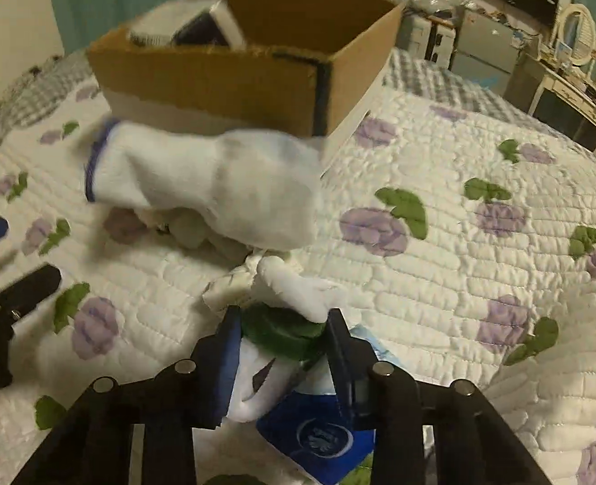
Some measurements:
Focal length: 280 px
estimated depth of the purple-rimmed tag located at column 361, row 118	Not in the image.
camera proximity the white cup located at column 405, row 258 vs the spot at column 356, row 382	White cup not visible.
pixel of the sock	column 203, row 183
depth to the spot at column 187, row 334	140 millimetres.
